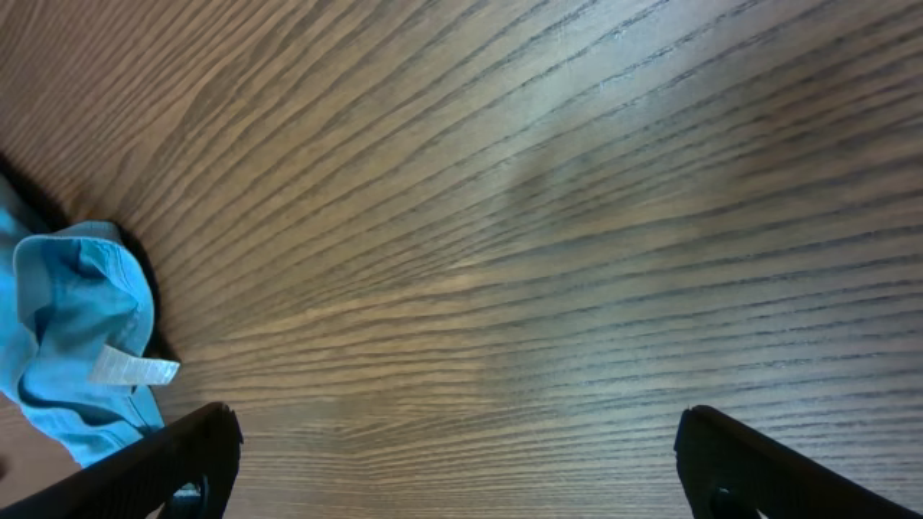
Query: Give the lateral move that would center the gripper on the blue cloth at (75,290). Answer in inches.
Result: left by 9.9 inches
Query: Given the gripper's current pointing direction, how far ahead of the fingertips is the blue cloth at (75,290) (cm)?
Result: approx. 19.5 centimetres
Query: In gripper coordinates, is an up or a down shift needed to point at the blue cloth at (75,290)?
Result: down
